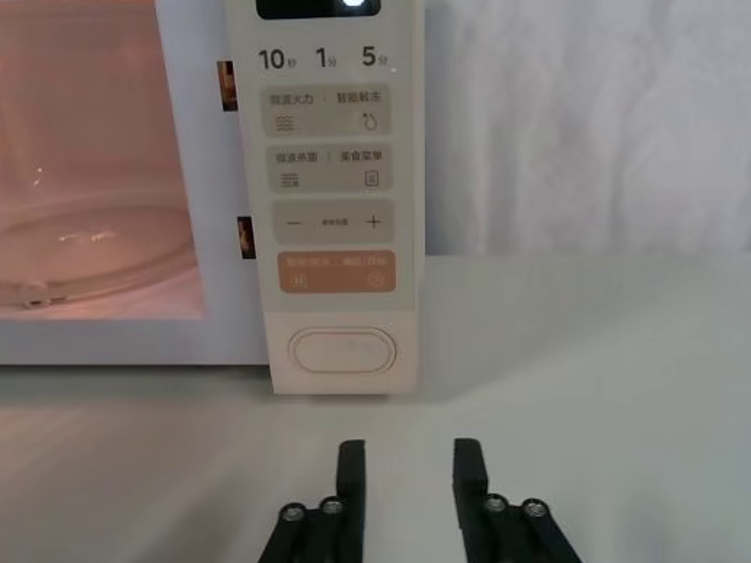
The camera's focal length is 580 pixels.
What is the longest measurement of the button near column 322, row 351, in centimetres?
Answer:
About 5.6 centimetres.
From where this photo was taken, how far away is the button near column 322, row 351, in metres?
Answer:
About 0.306 metres.
